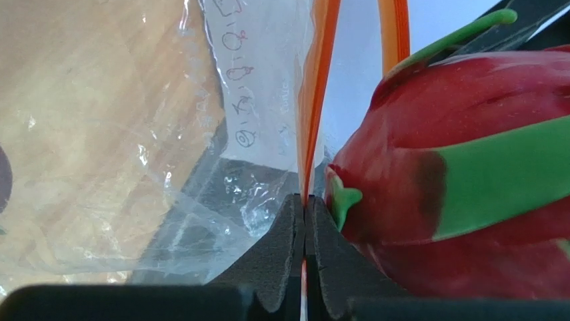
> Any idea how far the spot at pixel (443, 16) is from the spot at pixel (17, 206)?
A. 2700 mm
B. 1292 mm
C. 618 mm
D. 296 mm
C.
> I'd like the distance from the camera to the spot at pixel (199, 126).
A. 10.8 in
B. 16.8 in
B.
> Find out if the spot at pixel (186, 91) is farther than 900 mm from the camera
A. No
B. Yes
A.
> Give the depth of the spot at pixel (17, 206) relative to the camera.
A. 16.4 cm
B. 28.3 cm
B.
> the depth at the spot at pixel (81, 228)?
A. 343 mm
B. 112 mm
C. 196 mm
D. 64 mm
A.
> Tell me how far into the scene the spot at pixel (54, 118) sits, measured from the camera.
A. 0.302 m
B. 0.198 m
A.
